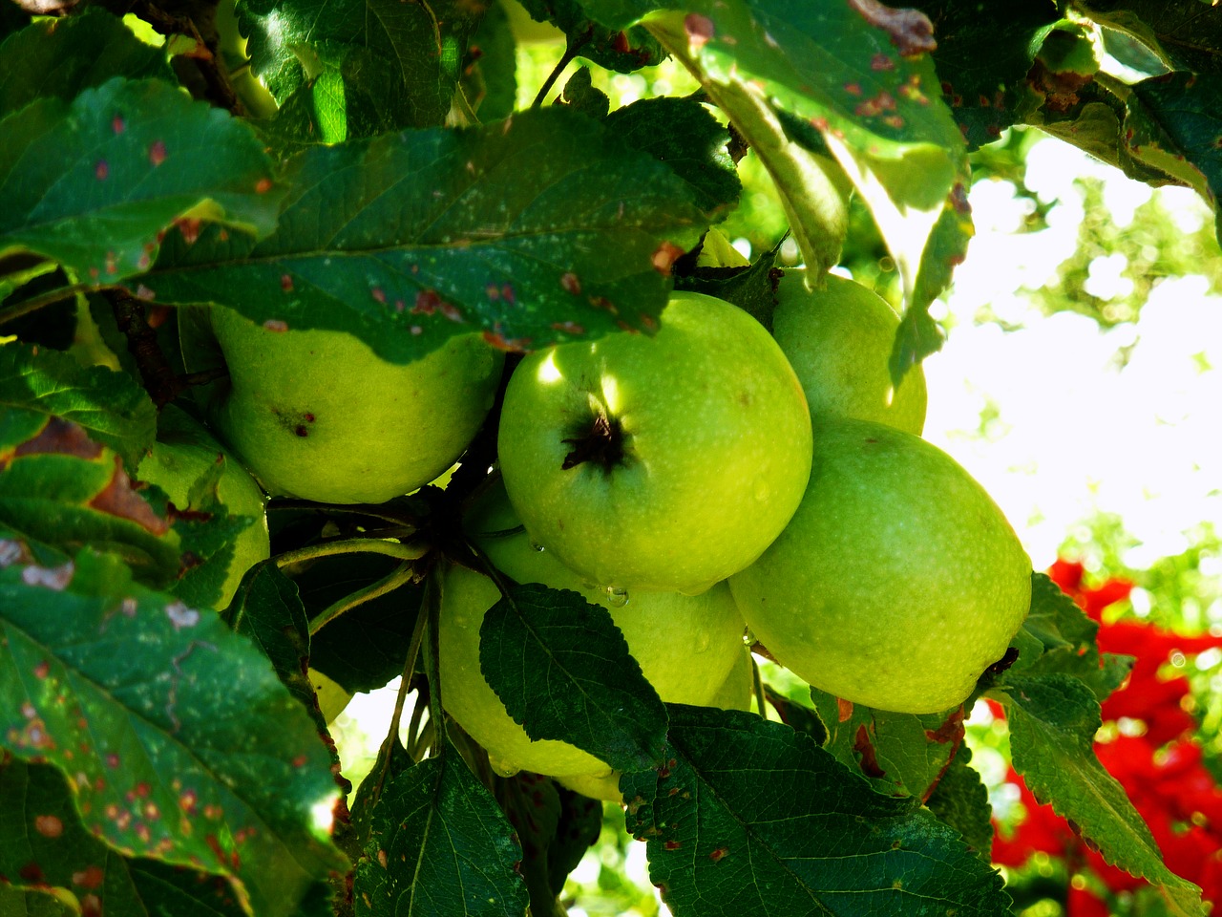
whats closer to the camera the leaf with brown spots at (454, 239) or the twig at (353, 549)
The leaf with brown spots.

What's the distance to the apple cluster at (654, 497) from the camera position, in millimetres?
~356 millimetres.

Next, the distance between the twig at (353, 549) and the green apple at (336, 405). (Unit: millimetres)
~40 millimetres.

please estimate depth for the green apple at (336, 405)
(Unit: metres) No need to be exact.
~0.38 metres.

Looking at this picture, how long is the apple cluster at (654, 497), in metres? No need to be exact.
~0.19 metres.

